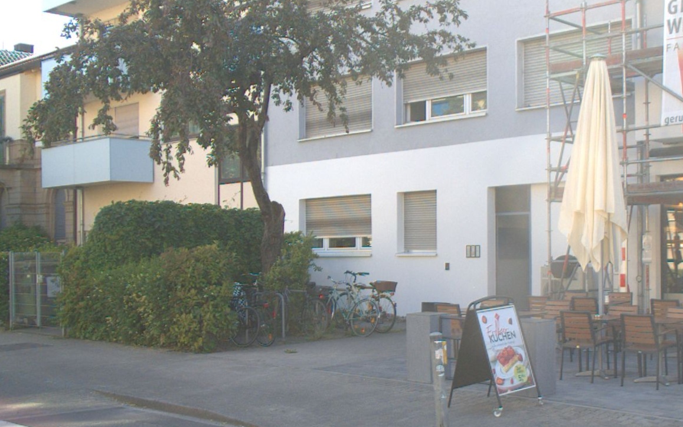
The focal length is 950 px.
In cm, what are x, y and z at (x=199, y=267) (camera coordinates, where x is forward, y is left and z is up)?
(1566, 230, -84)

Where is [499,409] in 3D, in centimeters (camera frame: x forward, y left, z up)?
(974, -164, -194)

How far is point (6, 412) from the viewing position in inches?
428

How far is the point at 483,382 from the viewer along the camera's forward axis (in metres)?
10.4

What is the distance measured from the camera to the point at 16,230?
31454 mm

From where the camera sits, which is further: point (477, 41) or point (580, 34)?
point (477, 41)

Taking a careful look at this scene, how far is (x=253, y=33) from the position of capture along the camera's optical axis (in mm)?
16352

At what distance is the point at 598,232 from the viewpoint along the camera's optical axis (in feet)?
42.7

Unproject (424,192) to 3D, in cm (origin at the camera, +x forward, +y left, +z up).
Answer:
(2183, -190, 46)

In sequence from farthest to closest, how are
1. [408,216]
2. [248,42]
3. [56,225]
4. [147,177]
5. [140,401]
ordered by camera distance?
[56,225], [147,177], [408,216], [248,42], [140,401]

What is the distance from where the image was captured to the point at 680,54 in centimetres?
1447

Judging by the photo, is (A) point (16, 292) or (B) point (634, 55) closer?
(B) point (634, 55)

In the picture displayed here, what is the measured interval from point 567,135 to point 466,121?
5.01 metres

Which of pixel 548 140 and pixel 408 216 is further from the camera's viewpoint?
pixel 408 216

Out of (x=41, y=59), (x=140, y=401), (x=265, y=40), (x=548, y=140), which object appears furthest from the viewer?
(x=41, y=59)

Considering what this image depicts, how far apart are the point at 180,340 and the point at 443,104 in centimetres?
1040

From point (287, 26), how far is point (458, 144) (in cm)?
670

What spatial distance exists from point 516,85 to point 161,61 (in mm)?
7991

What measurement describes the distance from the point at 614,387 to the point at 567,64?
943 cm

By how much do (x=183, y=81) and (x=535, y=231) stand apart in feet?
28.1

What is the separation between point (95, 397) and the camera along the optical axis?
11.8 meters

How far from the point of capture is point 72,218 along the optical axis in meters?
33.3

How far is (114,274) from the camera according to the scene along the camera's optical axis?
17.3 meters
